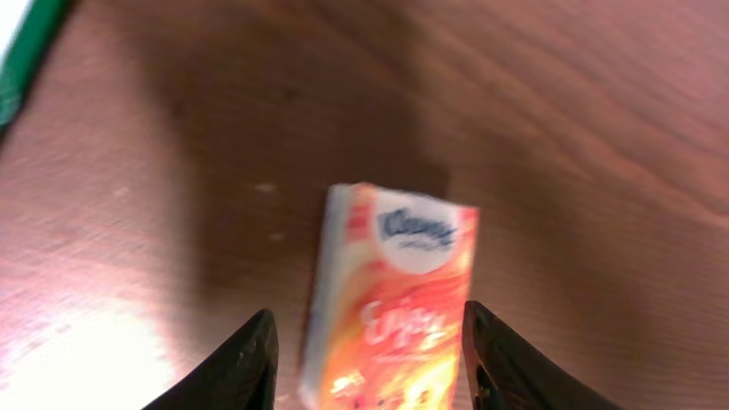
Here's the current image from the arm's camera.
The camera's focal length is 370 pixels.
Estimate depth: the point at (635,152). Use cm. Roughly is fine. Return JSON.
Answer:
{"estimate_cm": 21}
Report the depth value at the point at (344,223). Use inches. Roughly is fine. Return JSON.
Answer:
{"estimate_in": 5}
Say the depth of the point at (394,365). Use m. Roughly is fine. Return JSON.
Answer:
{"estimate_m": 0.12}
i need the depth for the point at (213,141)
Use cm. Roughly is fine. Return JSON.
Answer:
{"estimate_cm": 12}
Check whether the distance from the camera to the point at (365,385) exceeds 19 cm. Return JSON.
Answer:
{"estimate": false}
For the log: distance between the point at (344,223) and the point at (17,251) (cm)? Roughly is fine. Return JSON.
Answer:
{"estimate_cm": 9}
